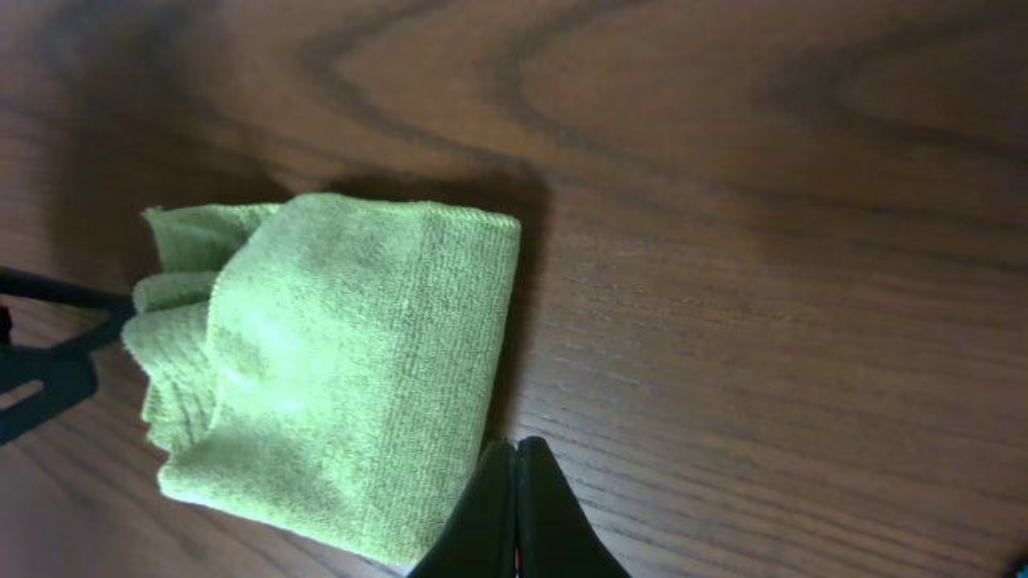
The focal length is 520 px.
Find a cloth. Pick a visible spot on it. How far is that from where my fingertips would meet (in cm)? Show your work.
Where the fingertips would meet: pixel (508, 477), depth ≈ 9.5 cm
Cloth: pixel (336, 370), depth ≈ 18.7 cm
Forward = object depth - fingertip depth = 18.7 - 9.5 = 9.2 cm
Right of the fingertips ≈ -6.2 cm
Down from the fingertips ≈ -0.5 cm
Total distance = √(forward² + right² + down²) = √(9.2² + (-6.2)² + (-0.5)²) = 11.1 cm
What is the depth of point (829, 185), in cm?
16.7
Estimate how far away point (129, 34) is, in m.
0.277
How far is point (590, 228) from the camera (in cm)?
19.3
